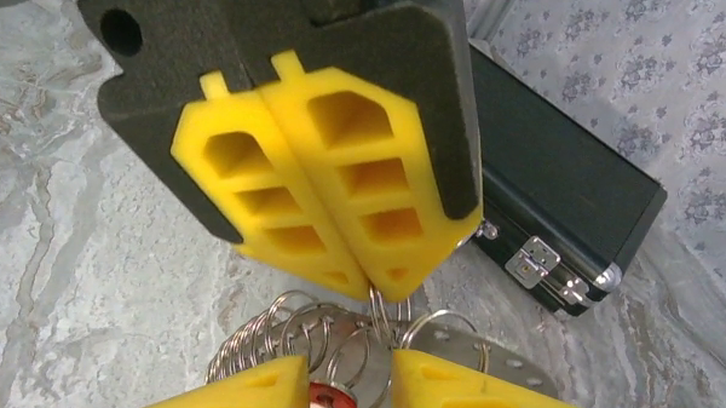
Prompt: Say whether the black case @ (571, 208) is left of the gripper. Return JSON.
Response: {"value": false}

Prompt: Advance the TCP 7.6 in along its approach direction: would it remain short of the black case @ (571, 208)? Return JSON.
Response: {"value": true}

